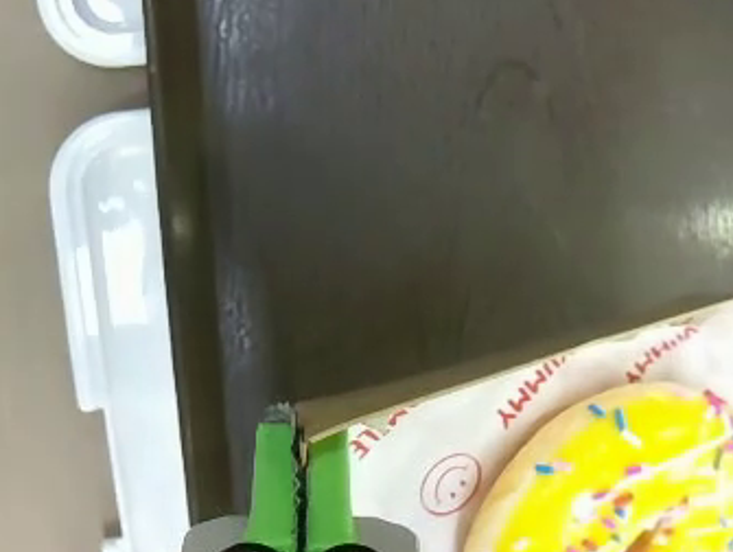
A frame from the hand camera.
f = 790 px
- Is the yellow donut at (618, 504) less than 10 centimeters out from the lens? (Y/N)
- N
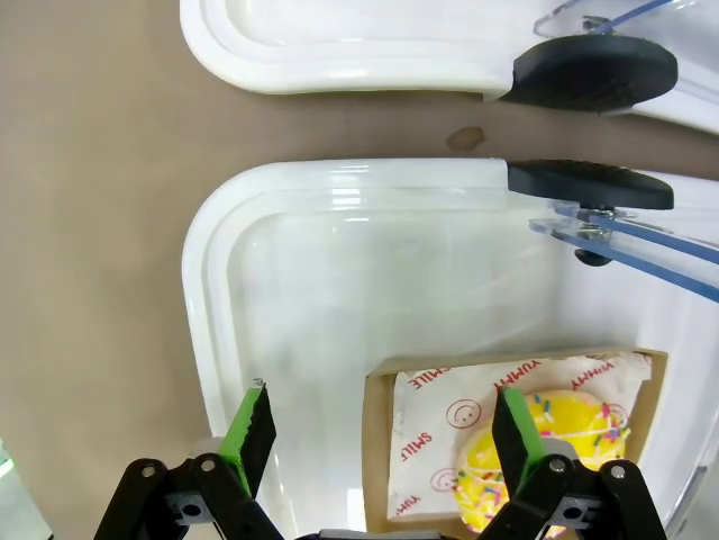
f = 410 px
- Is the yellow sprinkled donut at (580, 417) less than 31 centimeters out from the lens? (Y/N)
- Y
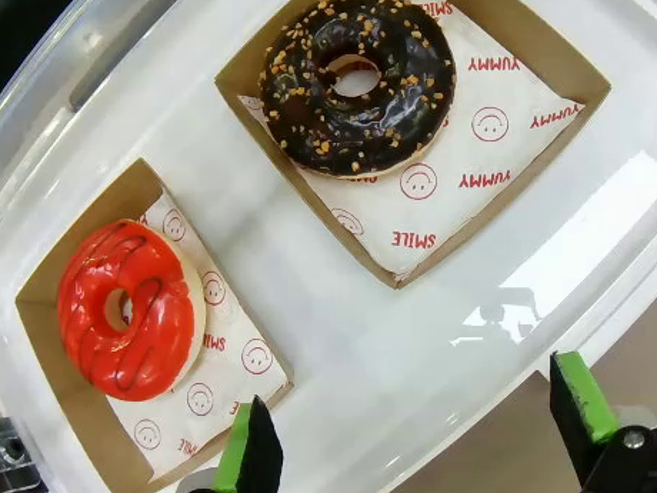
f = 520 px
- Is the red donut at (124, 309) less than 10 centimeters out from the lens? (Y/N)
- N
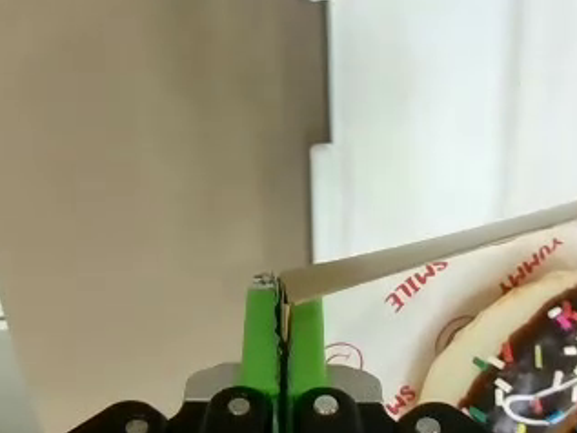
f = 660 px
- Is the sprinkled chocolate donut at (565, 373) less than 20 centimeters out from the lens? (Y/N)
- Y
